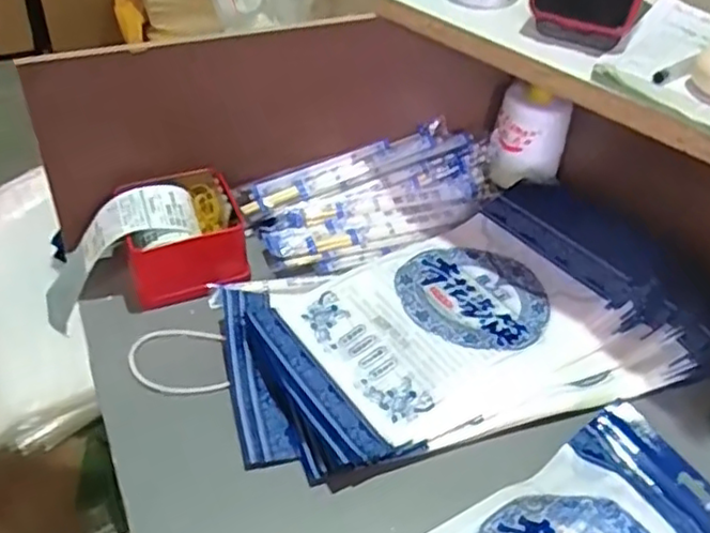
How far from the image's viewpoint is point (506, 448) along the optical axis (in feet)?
1.623

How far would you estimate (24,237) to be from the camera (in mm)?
929

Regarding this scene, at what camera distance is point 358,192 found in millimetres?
680

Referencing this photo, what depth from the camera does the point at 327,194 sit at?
67.8 cm

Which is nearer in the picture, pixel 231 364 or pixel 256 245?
pixel 231 364

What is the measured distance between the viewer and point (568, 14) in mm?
559

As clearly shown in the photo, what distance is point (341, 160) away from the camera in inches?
27.30

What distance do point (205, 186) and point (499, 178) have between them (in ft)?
0.977

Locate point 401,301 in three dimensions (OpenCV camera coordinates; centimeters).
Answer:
(3.8, 2.8, 57.1)

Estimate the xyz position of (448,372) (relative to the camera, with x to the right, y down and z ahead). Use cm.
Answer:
(7.0, 7.9, 52.6)

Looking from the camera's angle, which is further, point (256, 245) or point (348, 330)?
point (256, 245)

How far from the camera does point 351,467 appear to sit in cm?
46.8

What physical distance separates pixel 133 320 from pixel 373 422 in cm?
22.5

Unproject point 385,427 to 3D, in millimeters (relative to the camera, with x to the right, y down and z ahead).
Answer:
(21, 114, 497)

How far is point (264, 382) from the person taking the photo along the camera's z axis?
1.706ft

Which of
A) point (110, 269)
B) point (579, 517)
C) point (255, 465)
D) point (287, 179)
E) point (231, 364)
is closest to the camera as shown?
point (579, 517)

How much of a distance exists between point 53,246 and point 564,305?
624mm

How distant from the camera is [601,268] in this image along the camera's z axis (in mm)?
584

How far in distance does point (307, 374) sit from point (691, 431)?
29.1cm

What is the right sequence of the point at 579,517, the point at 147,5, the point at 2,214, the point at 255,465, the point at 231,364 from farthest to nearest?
the point at 147,5
the point at 2,214
the point at 231,364
the point at 255,465
the point at 579,517

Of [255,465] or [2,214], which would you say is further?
[2,214]

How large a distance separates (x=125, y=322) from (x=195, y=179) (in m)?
0.147

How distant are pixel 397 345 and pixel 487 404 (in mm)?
81
